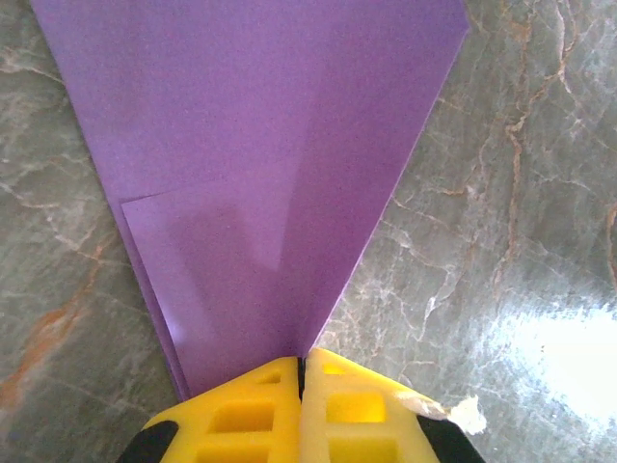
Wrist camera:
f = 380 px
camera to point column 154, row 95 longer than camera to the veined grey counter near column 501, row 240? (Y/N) N
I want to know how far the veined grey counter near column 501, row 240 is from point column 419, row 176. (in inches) 1.6 inches
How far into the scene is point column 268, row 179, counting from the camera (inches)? 3.9 inches
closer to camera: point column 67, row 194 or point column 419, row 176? Point column 67, row 194
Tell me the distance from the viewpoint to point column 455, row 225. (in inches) 5.0 inches
